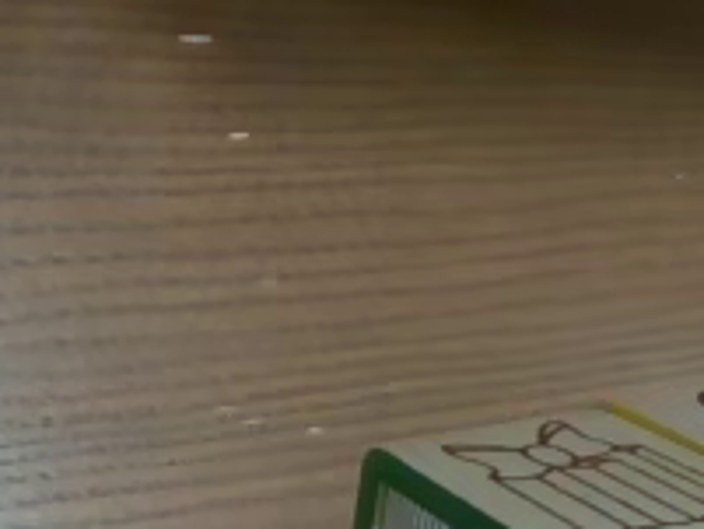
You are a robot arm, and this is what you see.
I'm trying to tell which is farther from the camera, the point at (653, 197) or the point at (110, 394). The point at (653, 197) is further.
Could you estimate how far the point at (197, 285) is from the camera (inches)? It's about 7.6 inches away.
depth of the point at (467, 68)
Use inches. It's roughly 8.3 inches from the lens.
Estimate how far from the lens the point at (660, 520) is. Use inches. 4.2 inches from the camera.
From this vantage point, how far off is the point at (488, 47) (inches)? 8.4 inches, roughly.
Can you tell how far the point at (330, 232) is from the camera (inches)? Around 8.1 inches.
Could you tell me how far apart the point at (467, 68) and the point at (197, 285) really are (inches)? 2.6 inches or so.
